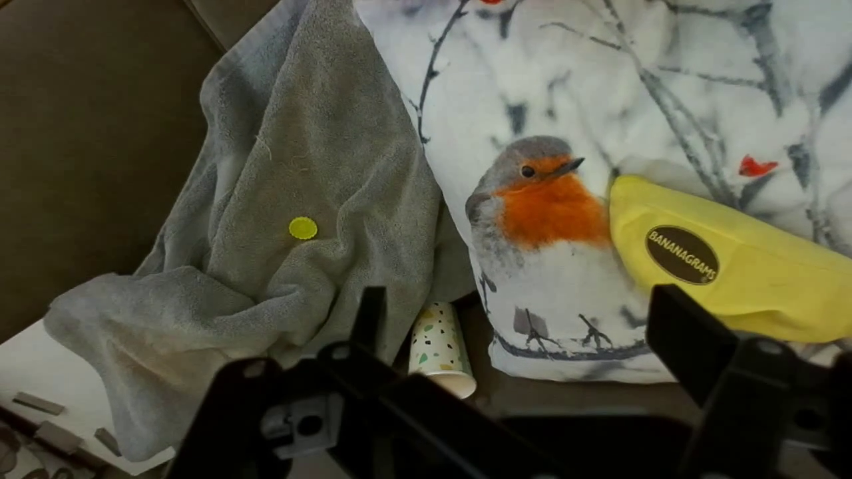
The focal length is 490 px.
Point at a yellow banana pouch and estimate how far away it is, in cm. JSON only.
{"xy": [738, 259], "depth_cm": 30.9}
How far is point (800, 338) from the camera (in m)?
0.322
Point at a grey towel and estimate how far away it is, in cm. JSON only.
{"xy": [332, 154], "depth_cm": 53.6}
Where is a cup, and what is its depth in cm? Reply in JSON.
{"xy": [439, 343], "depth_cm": 59.1}
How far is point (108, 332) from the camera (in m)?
0.523
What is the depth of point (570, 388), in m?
0.556
